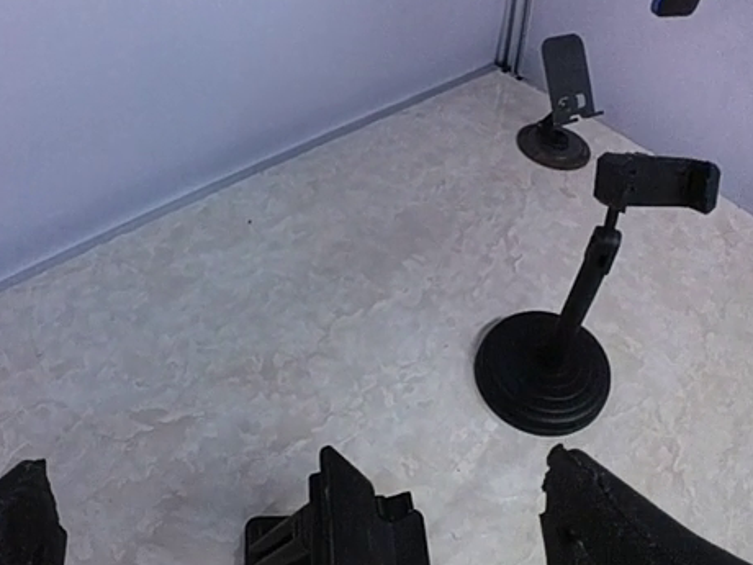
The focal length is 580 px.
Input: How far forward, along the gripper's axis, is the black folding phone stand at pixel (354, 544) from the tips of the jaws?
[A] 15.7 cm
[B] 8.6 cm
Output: [B]
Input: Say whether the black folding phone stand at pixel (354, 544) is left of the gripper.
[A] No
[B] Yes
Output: [A]
